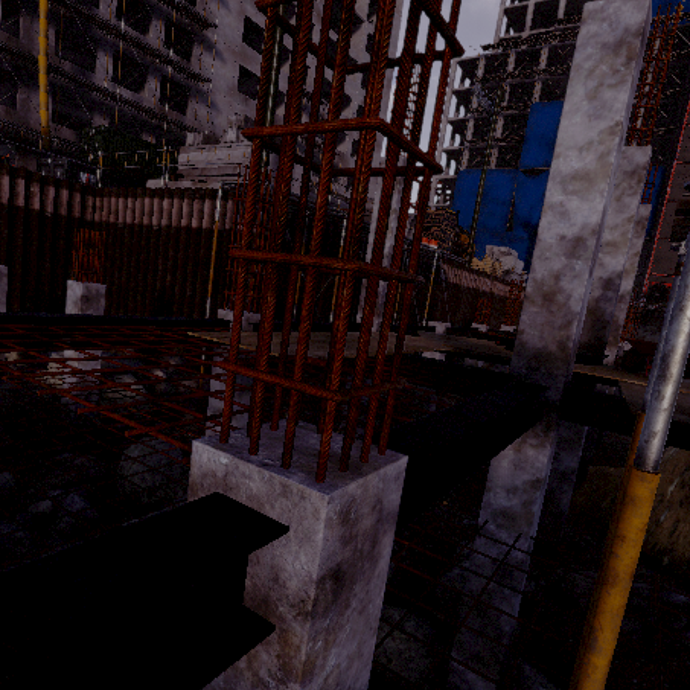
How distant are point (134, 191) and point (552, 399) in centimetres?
1617

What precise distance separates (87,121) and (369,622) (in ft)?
155

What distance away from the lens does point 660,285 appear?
59.1 m

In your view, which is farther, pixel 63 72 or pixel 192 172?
pixel 63 72

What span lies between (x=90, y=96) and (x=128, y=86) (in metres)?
6.31

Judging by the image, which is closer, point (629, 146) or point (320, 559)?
point (320, 559)

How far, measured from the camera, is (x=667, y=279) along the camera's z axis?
57684 mm

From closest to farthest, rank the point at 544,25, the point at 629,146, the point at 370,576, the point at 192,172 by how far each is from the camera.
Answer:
the point at 370,576
the point at 629,146
the point at 192,172
the point at 544,25

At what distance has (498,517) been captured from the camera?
615 cm

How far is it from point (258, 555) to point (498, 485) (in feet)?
16.9

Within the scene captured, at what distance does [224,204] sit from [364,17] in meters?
55.7

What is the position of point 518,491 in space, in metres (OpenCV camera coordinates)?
(2.08, 1.80, 6.03)

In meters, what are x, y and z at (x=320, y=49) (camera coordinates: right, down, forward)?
(-0.10, -1.10, 1.87)

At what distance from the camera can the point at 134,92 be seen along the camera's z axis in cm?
3757

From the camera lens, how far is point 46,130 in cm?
2759

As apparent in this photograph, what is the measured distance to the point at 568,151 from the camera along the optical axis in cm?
573

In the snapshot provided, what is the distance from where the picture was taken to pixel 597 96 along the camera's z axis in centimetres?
559

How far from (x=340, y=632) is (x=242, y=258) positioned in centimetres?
139

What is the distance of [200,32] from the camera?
39.4 m

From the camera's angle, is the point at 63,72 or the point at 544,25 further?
the point at 544,25

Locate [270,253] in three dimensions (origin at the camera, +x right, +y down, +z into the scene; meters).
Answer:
(-0.25, -0.30, 1.61)

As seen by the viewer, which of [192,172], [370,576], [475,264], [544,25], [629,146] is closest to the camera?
[370,576]

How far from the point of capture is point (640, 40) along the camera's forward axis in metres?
5.41
